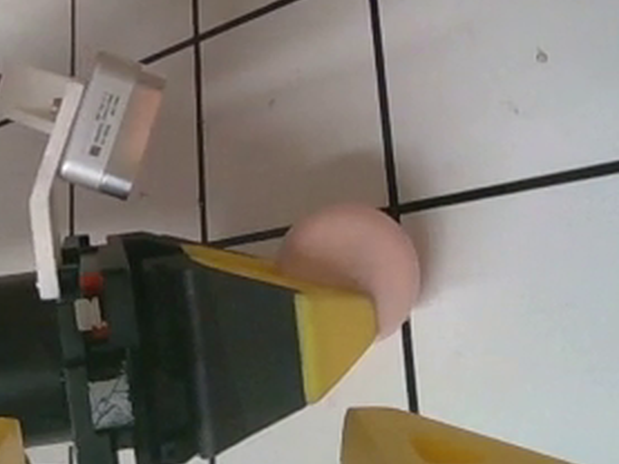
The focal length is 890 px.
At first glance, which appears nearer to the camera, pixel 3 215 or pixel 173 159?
pixel 173 159

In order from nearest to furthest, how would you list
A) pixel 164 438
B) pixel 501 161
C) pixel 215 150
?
pixel 164 438 → pixel 501 161 → pixel 215 150

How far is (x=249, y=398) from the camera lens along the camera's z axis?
27.0 cm

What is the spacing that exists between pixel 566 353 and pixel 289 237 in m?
0.095

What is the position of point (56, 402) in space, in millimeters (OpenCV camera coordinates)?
(-71, 48, 246)

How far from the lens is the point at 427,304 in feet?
1.065

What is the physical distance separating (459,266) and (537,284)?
1.09 inches

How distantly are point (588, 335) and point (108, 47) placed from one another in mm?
285

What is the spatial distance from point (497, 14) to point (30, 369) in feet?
0.649

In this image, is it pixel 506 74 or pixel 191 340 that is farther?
pixel 506 74

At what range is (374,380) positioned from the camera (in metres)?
0.335

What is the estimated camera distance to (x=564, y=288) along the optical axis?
11.60 inches

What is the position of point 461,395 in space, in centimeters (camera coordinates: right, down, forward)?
(4.9, 5.4, 31.3)

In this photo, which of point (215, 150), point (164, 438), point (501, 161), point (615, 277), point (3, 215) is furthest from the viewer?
point (3, 215)

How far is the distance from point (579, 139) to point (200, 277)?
0.129 m

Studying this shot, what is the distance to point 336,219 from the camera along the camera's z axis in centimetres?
31.0

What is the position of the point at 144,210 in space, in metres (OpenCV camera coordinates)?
(-0.080, -0.010, 0.426)

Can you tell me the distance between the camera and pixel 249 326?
0.268 metres

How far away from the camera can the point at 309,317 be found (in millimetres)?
273

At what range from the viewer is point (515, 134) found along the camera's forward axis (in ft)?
1.015

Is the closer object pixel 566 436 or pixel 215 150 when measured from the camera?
pixel 566 436

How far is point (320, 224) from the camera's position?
1.020 ft

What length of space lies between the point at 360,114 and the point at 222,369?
5.08 inches
